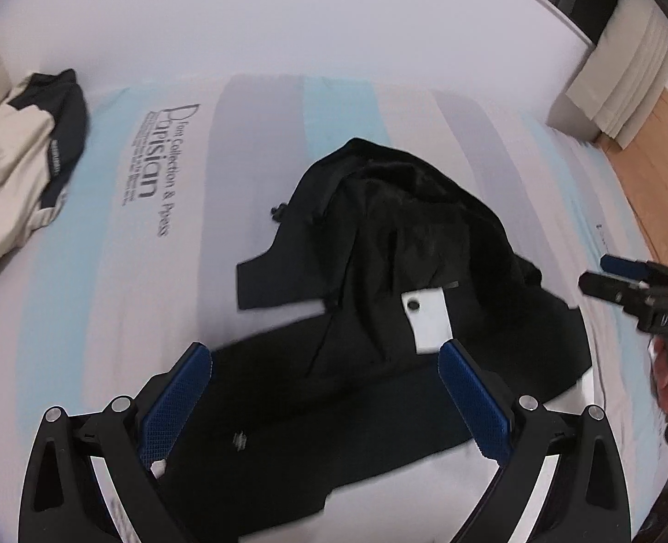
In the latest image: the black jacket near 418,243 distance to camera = 0.310 m
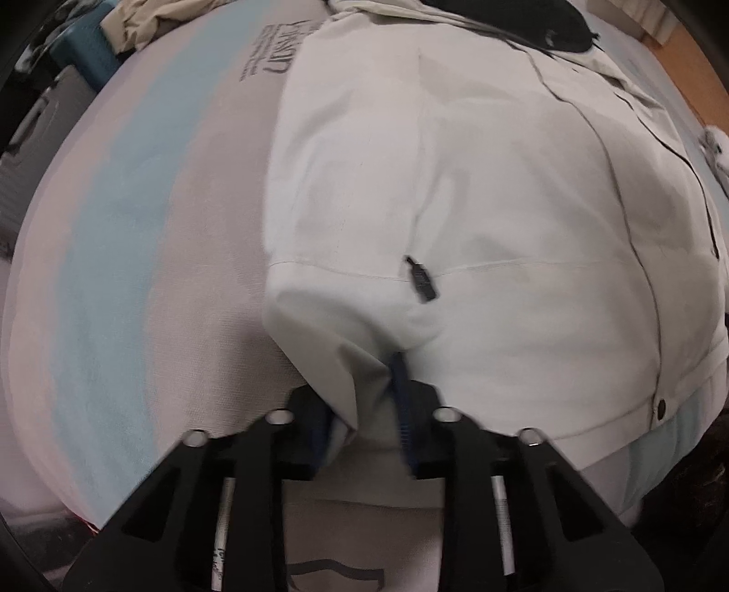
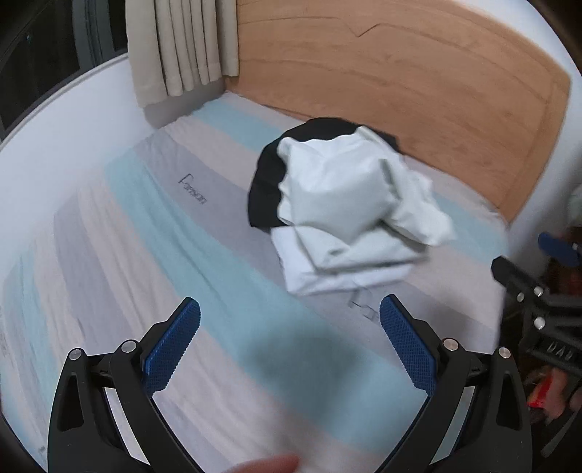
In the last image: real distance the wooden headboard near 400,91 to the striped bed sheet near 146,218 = 0.771 m
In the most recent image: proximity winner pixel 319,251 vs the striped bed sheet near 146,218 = pixel 319,251
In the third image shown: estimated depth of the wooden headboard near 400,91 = 0.464 m
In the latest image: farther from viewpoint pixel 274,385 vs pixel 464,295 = pixel 464,295
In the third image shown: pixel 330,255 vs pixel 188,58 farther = pixel 188,58
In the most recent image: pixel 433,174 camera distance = 0.520 m
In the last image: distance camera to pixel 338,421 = 0.242 m
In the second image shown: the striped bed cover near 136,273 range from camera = 0.137 m
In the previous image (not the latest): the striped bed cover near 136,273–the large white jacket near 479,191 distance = 0.212 m
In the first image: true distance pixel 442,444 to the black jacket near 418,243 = 0.219 m
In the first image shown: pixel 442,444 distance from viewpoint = 0.226 m
